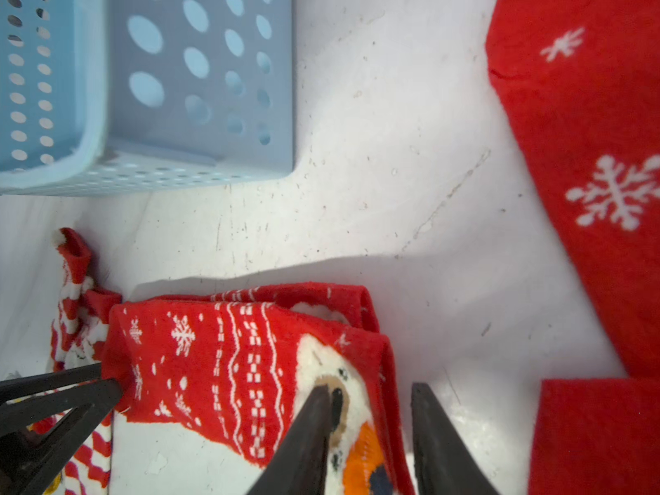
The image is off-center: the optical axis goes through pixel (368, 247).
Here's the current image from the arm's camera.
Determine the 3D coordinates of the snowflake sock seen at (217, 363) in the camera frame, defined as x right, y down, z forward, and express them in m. [-0.082, 0.062, 0.152]
